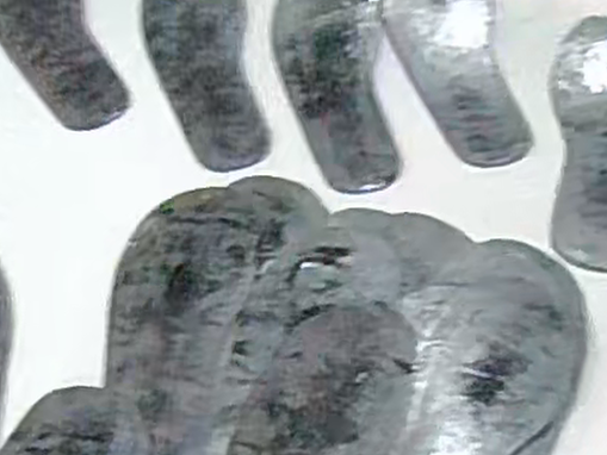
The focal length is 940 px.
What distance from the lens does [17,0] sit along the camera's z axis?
0.824m

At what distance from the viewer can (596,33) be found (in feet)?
2.511

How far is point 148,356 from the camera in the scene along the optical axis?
60.8cm

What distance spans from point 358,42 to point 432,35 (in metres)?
0.060

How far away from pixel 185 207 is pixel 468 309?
221 mm

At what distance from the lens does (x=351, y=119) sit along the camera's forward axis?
74.2 cm

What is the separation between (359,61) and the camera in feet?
2.533

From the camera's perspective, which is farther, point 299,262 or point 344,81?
point 344,81

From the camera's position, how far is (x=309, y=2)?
797 mm

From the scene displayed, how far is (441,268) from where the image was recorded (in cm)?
64.5

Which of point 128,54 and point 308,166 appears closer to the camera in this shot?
point 308,166

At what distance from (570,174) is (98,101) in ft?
1.225

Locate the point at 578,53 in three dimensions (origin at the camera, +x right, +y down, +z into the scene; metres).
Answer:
(0.216, -0.136, 0.758)

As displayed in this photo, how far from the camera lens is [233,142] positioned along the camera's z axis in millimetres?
735

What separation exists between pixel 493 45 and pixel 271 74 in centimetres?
17.9

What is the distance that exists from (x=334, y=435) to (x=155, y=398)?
0.381 feet

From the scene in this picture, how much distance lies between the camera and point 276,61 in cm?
77.2

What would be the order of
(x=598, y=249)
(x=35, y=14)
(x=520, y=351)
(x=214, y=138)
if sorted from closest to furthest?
(x=520, y=351) < (x=598, y=249) < (x=214, y=138) < (x=35, y=14)

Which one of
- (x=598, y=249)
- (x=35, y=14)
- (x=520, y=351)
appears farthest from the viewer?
(x=35, y=14)

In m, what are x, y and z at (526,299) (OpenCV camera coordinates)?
(0.148, 0.048, 0.629)

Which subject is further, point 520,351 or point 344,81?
point 344,81

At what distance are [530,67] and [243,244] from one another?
0.274m

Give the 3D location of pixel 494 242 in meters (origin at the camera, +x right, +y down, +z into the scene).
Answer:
(0.132, 0.011, 0.658)
